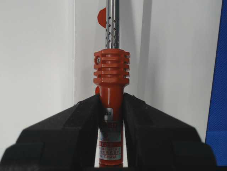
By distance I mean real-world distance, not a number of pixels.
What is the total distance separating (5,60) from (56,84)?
4.9 cm

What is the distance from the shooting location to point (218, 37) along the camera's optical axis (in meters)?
0.232

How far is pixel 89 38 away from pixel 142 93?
0.077 metres

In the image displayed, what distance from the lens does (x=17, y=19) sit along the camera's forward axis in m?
0.199

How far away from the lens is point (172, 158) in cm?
6.9

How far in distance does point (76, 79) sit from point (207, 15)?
140 millimetres

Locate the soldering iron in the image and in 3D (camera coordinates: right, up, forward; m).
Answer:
(111, 93), at (-0.001, -0.003, 0.145)

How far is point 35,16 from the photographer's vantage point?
0.659ft

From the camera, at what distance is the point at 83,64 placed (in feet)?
0.659

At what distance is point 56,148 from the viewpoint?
7.1 centimetres

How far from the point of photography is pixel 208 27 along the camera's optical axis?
0.226 metres

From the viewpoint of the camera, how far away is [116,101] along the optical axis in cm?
14.5

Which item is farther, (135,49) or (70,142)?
(135,49)

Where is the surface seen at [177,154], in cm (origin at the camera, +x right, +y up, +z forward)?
(2.0, -2.0, 7.0)

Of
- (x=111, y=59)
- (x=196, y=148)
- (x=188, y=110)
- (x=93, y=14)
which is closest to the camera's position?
(x=196, y=148)

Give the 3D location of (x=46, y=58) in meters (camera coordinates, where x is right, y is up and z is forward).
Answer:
(-0.061, 0.028, 0.211)

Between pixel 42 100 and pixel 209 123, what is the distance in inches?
7.05

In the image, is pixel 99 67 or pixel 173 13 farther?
pixel 173 13
